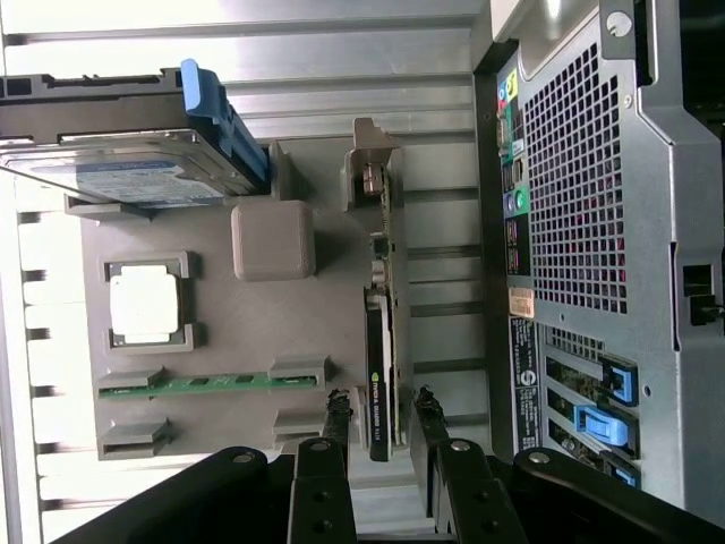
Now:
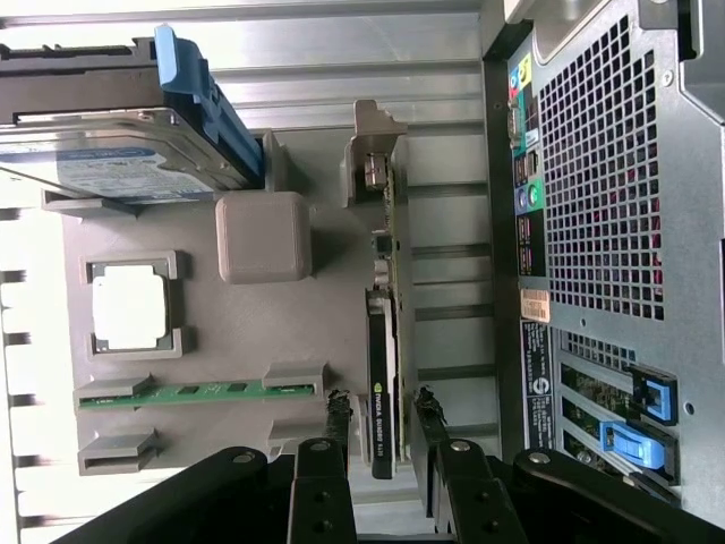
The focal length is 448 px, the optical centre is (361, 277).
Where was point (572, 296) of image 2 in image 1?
[553, 293]
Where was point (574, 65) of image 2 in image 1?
[554, 83]
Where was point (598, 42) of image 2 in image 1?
[573, 64]
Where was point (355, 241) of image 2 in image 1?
[354, 243]
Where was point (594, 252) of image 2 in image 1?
[570, 253]
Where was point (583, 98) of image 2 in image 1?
[561, 113]
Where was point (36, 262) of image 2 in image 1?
[56, 262]
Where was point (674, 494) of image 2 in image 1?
[635, 467]
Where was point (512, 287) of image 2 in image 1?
[501, 285]
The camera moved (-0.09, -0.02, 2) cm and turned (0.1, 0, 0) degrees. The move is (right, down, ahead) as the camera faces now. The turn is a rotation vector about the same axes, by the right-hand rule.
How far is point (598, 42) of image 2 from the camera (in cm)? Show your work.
Match in image 1: (573, 64)
Lens distortion: small
Corrected for the turn = (573, 64) rotated by (-0.1, 0, 0) degrees = (573, 65)
Shift in x = 573 - 598 = -25 px
Pixels from centre = 573 - 361 = 212 px
Depth = (focal length * move right - pixels from centre * move ahead) / shift = (448 * (-0.09) - 212 * 2) / (-25) = (-40.32 - 424) / (-25) = -464.32 / (-25) = 18.6 cm
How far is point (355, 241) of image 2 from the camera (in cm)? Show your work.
Match in image 1: (354, 243)
Lens distortion: small
Corrected for the turn = (354, 243) rotated by (-0.1, 0, 0) degrees = (354, 244)
Shift in y = 244 - 241 = 3 px, too small to triangulate
Depth by eye ≈ 28.4 cm
